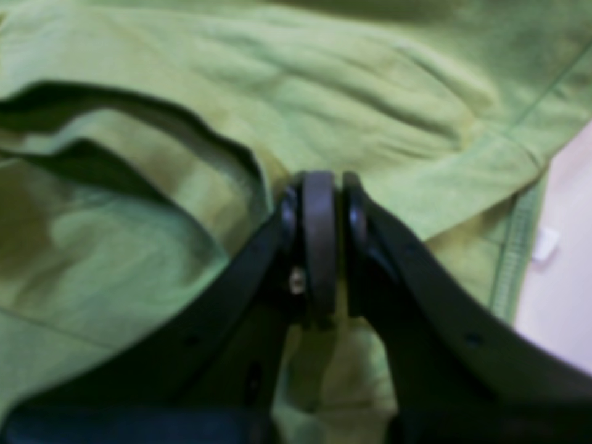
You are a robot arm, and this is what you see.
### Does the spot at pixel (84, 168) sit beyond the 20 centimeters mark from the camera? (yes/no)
No.

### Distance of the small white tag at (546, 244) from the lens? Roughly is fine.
12 centimeters.

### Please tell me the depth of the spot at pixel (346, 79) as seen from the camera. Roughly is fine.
12 centimeters.

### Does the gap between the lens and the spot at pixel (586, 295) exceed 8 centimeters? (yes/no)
Yes.

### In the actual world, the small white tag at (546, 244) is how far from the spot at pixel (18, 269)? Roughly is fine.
19 centimeters.

